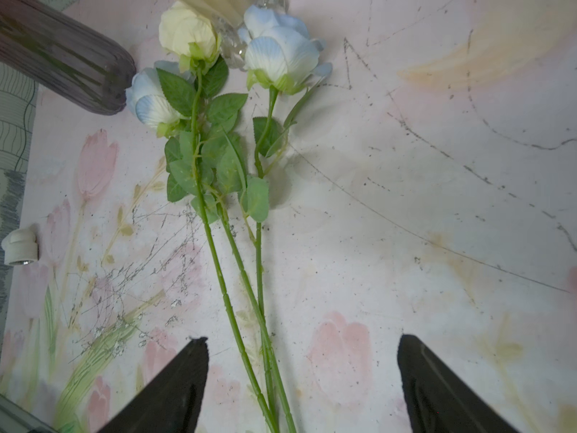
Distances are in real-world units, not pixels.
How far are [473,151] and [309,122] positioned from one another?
0.140 meters

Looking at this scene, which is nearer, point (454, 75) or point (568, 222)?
point (568, 222)

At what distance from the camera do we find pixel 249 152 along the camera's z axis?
0.883ft

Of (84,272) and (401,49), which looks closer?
(401,49)

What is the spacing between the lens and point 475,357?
162mm

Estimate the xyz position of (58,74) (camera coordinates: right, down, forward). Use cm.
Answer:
(-29.1, -16.8, 31.8)

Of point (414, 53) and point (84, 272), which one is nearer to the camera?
point (414, 53)

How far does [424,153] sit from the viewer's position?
0.615ft

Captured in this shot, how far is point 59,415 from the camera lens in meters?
0.378

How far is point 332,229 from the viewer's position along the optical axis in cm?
21.6

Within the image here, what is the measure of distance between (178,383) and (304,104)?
0.230 m

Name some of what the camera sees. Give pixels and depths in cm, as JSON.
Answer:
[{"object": "small white cylinder", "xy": [21, 248], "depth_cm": 44.0}]

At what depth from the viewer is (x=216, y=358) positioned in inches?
10.30

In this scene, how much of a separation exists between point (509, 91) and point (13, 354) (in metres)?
0.783

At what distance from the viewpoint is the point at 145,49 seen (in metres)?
0.377

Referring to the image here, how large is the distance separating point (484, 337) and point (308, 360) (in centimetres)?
13.5

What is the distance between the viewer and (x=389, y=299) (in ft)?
0.622

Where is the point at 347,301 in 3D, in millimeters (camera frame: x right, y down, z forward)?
(51, 67, 205)
